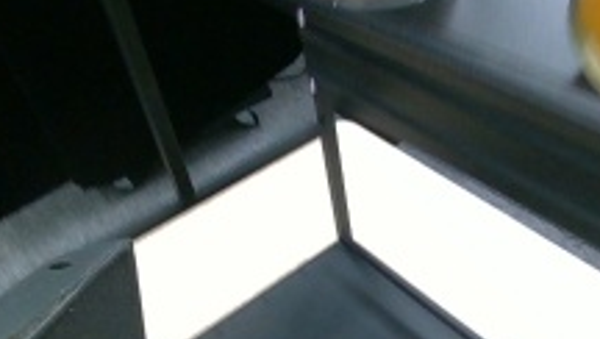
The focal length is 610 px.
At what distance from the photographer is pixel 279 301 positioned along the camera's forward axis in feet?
1.574

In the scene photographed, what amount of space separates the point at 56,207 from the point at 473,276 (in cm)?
136.0

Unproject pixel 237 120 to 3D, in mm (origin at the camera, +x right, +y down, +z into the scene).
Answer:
(-171, -135, 1777)

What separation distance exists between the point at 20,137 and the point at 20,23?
24.2 centimetres

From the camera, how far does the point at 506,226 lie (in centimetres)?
50.9

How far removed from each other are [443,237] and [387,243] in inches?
1.91

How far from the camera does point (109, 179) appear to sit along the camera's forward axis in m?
1.485

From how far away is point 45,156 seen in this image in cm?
137.2

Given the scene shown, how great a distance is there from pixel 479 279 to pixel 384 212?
11.6cm

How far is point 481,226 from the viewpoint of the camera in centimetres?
51.4

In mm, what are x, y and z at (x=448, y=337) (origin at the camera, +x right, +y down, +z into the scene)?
(109, 123, 426)

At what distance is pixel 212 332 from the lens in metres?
0.465

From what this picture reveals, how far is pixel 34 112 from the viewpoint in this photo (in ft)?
4.250

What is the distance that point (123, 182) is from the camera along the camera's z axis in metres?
1.649

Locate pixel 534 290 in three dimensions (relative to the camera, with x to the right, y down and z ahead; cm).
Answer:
(18.4, 9.4, 45.0)

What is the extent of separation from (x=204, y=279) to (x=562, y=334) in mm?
293

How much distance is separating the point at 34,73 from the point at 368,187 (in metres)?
0.910

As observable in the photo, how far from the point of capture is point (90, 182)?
146.0cm
